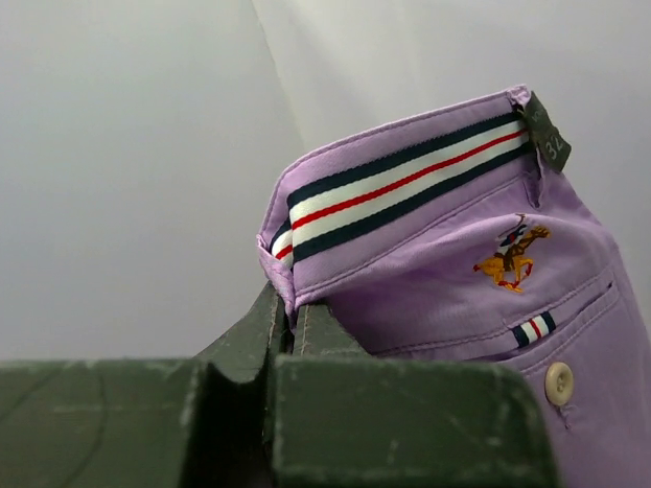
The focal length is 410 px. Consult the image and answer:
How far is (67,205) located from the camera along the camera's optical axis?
16.53 inches

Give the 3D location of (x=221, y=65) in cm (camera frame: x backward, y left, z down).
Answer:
(-50.2, 12.9, -22.1)

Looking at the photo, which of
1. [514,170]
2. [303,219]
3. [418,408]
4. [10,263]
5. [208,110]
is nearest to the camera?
[418,408]

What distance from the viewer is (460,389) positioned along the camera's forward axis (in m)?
0.033

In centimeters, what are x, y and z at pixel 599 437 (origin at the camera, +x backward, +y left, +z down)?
(-16.3, -10.8, 7.6)

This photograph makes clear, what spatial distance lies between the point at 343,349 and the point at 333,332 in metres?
0.011

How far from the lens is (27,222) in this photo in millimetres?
404

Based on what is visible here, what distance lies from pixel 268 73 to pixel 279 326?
0.489m

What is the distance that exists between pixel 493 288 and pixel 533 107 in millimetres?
80

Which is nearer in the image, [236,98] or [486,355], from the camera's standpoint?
[486,355]

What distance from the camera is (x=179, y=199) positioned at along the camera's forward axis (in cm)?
46.4

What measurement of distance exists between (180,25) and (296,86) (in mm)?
156

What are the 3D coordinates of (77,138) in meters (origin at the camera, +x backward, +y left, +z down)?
(-0.431, 0.267, -0.114)

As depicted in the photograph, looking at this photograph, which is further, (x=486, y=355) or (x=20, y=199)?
(x=20, y=199)

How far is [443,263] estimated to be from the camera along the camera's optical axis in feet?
0.445

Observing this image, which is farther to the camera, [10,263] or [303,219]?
[10,263]

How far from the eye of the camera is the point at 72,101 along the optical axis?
434 mm

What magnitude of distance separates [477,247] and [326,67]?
0.391 m

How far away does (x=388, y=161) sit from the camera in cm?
13.1

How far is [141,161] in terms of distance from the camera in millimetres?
454

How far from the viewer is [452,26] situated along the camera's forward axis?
1.193ft

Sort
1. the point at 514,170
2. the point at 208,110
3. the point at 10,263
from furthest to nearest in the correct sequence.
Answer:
the point at 208,110, the point at 10,263, the point at 514,170

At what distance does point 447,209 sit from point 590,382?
0.305ft
